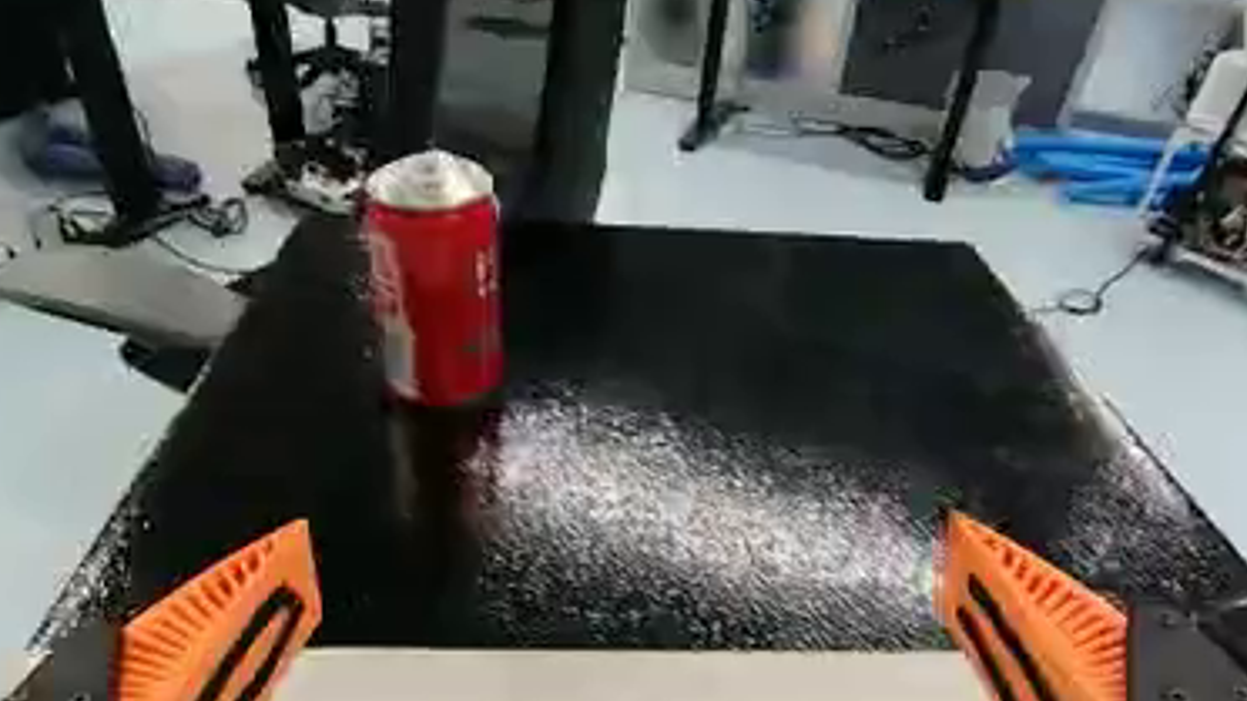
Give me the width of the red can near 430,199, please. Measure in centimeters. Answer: About 5.3 centimeters.
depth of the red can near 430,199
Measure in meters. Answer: About 0.321 meters from the camera.
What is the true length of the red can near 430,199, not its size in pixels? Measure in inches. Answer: Estimated 4.4 inches.
